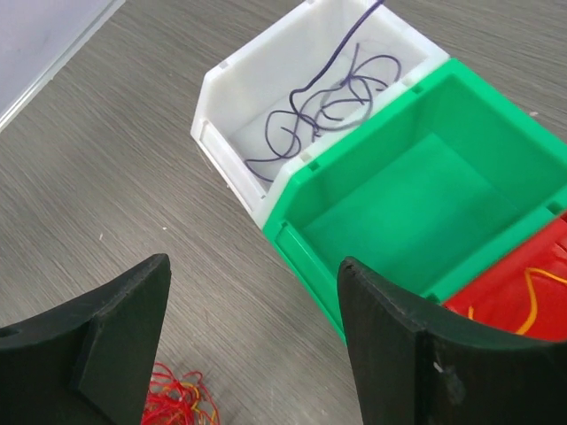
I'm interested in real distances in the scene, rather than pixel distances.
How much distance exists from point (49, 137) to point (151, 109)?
0.434 feet

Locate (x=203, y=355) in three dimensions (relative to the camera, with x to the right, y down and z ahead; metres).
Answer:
(-0.067, 0.119, 0.314)

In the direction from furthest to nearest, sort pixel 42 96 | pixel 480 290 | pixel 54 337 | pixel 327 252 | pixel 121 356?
pixel 42 96
pixel 327 252
pixel 480 290
pixel 121 356
pixel 54 337

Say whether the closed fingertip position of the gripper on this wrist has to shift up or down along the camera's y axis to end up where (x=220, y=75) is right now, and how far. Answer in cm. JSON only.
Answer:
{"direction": "up", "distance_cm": 13.1}

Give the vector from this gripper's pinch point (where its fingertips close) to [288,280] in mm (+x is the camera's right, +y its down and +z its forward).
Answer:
(17, 37, 174)

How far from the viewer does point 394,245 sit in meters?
0.314

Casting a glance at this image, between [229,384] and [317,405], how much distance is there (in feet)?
0.234

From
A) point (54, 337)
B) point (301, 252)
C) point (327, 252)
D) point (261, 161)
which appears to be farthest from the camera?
point (261, 161)

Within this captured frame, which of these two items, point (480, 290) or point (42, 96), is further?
point (42, 96)

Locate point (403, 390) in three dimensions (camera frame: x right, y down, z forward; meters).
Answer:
(0.026, 0.039, 0.084)

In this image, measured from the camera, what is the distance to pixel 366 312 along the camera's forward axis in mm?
112

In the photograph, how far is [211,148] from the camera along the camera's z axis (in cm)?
33.6

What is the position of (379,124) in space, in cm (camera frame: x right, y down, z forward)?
(6.5, -6.0, 26.7)

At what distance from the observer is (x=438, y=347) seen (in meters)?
0.069

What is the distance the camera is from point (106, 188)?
1.275 feet

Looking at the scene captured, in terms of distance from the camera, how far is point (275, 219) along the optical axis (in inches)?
11.43

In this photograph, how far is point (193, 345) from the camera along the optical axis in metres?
0.318

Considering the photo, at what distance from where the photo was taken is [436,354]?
70 millimetres

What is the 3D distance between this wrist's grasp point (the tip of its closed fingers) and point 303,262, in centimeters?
14.0

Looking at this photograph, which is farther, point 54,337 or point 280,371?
point 280,371

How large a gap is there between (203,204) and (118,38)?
26.3 centimetres

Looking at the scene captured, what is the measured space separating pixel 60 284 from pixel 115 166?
132 mm

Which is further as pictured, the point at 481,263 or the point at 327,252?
the point at 327,252

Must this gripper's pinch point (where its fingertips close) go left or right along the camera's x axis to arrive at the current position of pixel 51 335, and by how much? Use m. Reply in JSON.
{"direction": "left", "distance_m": 0.030}

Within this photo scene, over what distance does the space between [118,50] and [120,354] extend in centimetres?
45.6

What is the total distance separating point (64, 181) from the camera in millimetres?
402

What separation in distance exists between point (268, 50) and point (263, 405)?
0.940ft
